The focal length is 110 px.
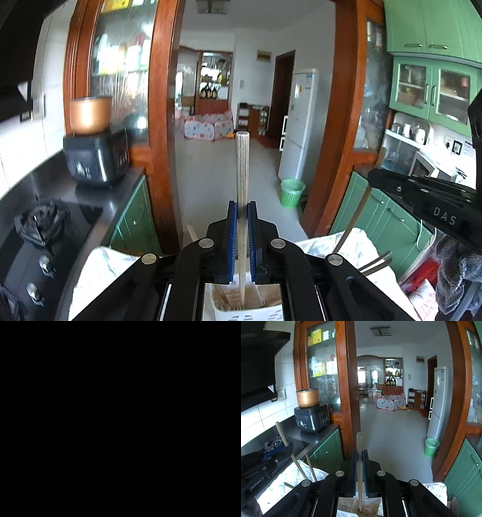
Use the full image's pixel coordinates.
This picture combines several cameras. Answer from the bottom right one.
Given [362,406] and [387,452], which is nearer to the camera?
[387,452]

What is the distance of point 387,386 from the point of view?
451.2cm

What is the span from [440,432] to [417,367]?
300.3 centimetres

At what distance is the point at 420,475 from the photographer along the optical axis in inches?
47.10

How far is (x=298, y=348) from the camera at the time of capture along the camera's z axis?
34.44 inches

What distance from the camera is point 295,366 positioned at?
956 millimetres

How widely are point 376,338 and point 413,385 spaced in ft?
7.306

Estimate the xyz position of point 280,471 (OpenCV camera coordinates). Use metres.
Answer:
(-0.471, 0.302, 0.446)

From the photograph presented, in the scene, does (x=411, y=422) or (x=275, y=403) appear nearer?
(x=275, y=403)

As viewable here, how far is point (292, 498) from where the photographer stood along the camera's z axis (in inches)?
1.73

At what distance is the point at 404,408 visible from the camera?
3.861 meters

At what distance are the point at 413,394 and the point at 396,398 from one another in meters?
0.730

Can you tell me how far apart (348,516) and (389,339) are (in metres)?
4.344

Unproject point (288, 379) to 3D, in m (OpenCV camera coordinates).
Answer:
(-0.785, -0.450, 0.937)

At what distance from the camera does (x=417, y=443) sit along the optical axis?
187.6 centimetres

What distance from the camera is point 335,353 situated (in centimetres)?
86.8

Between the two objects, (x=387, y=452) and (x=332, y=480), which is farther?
(x=387, y=452)
